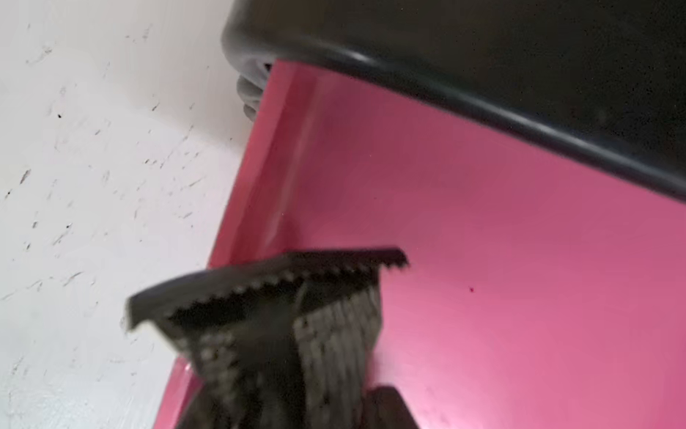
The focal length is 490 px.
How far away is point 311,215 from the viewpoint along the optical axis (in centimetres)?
14.0

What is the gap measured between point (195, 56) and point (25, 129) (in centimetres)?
9.6

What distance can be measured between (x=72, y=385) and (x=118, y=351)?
0.027m

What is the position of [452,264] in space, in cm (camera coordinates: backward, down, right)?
(-14.8, 1.2, 3.1)

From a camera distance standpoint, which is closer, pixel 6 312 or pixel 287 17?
pixel 287 17

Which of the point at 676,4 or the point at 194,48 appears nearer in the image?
the point at 676,4

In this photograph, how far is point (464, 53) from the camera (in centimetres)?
8.8

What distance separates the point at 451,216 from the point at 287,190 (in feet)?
0.155

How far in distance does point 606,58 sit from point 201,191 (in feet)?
0.684

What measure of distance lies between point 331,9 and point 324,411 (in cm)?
6.7

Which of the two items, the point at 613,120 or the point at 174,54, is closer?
the point at 613,120

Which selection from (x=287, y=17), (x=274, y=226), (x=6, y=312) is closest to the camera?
(x=287, y=17)

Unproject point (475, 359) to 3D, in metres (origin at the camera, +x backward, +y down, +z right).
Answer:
(-0.155, 0.038, 0.037)

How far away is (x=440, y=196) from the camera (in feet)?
0.470

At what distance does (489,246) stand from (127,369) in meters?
0.201

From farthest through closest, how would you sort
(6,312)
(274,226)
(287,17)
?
1. (6,312)
2. (274,226)
3. (287,17)

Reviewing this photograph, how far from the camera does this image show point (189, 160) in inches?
10.07

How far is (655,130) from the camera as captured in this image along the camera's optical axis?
9.4 centimetres

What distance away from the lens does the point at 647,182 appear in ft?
0.319

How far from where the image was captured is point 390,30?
86 mm

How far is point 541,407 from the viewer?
0.160 m

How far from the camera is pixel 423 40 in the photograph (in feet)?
0.286

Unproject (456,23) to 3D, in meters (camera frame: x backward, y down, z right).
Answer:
(-0.088, -0.033, 0.020)
